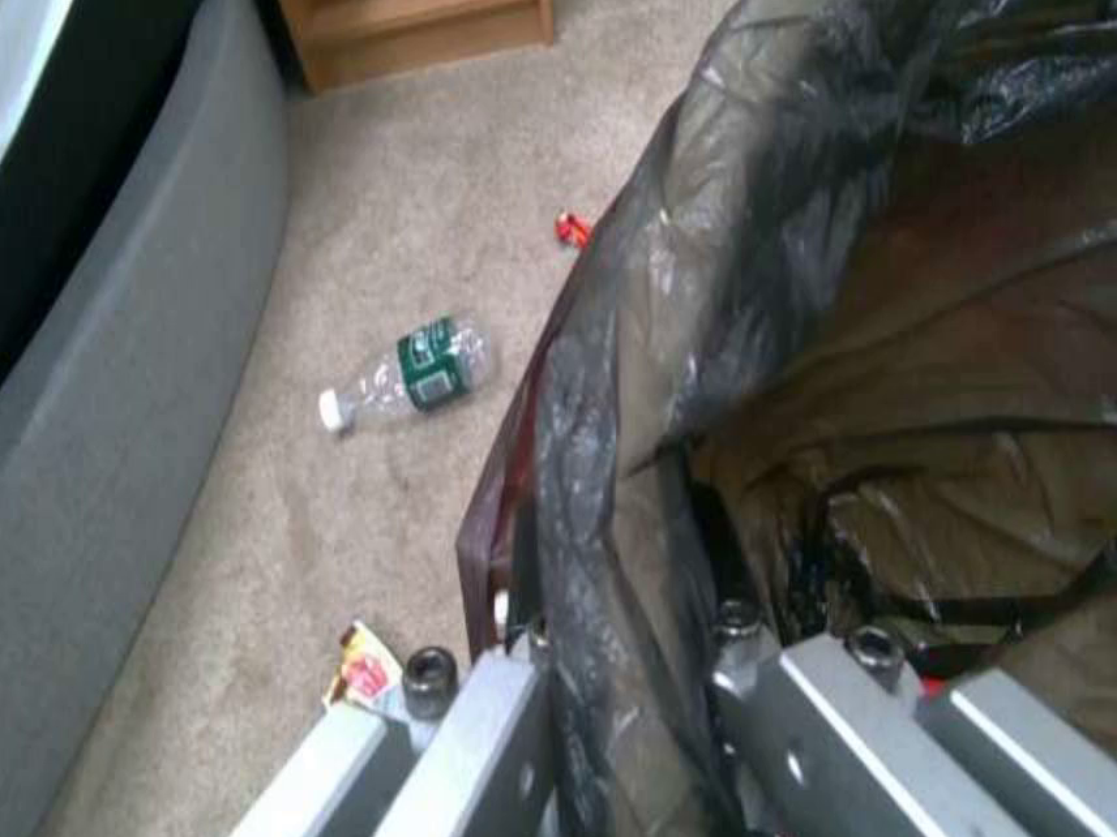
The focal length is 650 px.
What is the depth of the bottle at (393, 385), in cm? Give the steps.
Physical span ≈ 19.0 cm
Opposite edges: (322, 421), (487, 339)
Span in pixels = √((487 − 322)² + (421 − 339)²) = 184 px
Depth = focal length × physical span / span in pixels = 650 × 19.0 / 184 = 67.1 cm
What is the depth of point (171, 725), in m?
0.596
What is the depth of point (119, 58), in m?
0.618
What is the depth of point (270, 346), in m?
0.814
